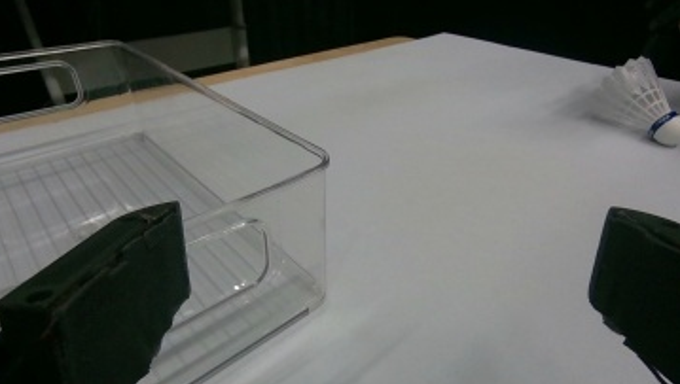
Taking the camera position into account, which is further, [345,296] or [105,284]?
[345,296]

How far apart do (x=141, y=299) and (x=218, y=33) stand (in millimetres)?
2153

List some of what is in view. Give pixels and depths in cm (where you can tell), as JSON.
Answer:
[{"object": "shuttlecock", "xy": [643, 101], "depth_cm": 36.1}, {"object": "clear bin", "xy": [228, 256]}]

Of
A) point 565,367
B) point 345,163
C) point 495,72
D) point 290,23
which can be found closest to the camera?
point 565,367

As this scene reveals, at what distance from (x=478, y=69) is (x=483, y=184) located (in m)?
0.291

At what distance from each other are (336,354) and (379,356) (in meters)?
0.019

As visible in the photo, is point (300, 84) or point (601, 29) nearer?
point (300, 84)

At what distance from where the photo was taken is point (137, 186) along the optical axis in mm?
288

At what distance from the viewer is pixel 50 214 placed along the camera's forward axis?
0.261 meters

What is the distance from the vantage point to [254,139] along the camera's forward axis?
0.655ft

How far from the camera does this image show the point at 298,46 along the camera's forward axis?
2133 millimetres

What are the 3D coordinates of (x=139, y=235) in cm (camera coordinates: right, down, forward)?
(-3.7, 0.8, 7.6)

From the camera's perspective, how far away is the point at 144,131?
0.351 meters

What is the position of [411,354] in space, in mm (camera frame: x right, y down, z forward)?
(32, 72, 177)

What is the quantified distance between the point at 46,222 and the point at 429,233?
23.3 cm

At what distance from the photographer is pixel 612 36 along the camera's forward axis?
2.309 feet

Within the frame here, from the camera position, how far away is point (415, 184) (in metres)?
0.296

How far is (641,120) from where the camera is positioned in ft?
1.196
